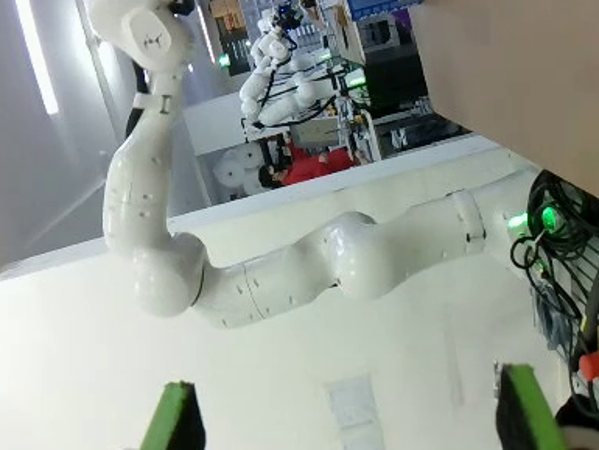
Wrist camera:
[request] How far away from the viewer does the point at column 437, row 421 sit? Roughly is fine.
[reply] about 210 cm
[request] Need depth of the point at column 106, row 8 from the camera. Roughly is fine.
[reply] about 80 cm
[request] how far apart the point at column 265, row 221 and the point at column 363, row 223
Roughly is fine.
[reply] about 91 cm
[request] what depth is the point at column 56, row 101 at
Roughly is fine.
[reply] about 299 cm
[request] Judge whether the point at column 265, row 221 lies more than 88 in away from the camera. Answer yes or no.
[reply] no
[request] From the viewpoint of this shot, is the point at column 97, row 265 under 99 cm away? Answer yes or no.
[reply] no
